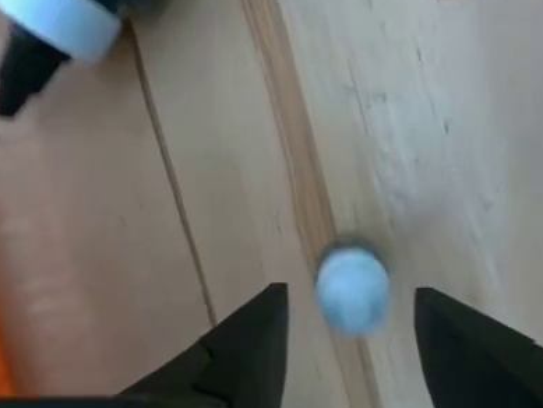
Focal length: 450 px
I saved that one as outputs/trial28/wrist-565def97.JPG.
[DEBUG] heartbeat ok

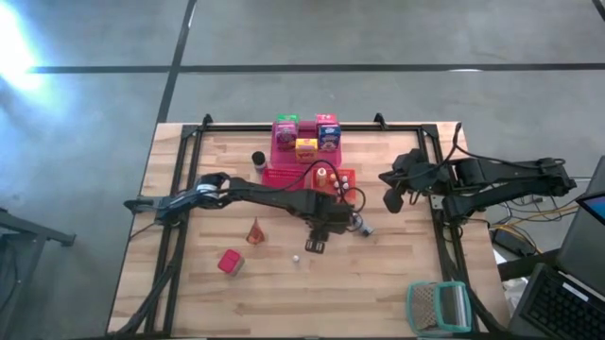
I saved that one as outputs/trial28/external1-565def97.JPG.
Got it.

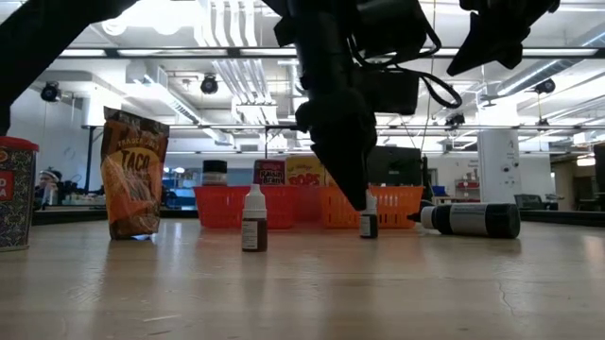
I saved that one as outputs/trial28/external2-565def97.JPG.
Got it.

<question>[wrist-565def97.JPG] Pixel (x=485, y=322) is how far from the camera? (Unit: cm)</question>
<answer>8.1</answer>
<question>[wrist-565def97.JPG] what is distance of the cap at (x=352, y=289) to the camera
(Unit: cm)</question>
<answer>9.0</answer>
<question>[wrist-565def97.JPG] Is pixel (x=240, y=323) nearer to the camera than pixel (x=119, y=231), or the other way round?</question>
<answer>pixel (x=240, y=323)</answer>
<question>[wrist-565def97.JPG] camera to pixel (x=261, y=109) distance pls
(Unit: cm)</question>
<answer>12.4</answer>
